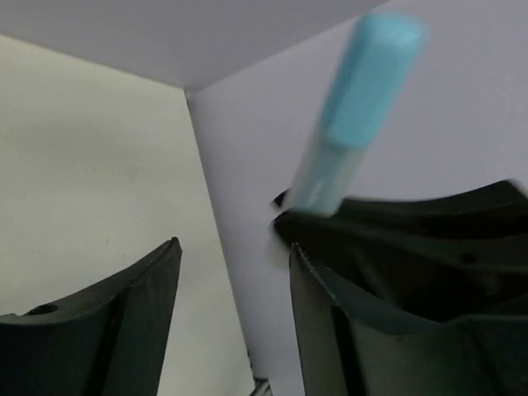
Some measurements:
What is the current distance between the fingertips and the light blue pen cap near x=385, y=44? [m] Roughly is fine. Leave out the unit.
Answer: 0.10
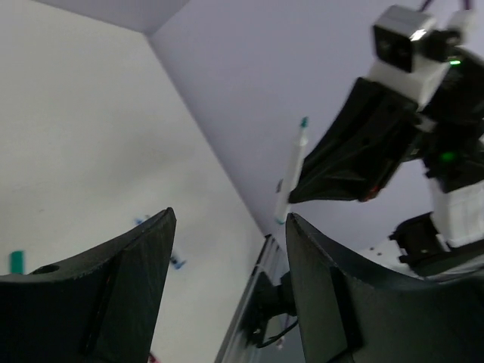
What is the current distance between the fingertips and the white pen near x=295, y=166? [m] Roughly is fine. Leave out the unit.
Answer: 0.11
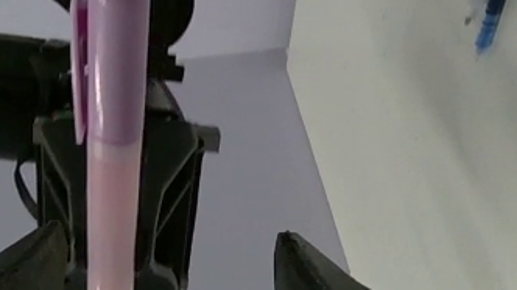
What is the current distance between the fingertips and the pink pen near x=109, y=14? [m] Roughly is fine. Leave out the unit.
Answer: 0.06
